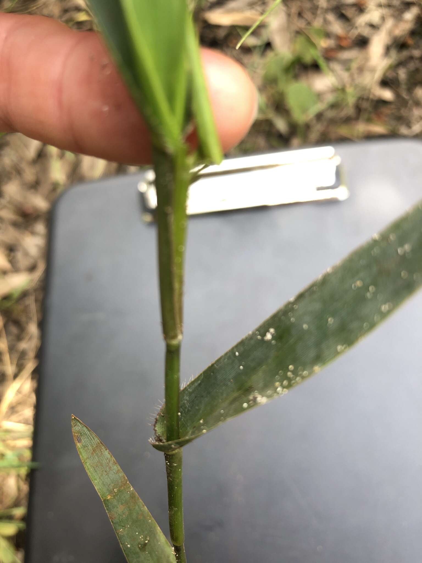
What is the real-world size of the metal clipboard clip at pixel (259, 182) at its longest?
10.2 cm
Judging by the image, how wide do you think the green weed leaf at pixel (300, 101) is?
2.0 cm
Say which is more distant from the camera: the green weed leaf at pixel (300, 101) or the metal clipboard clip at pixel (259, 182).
The green weed leaf
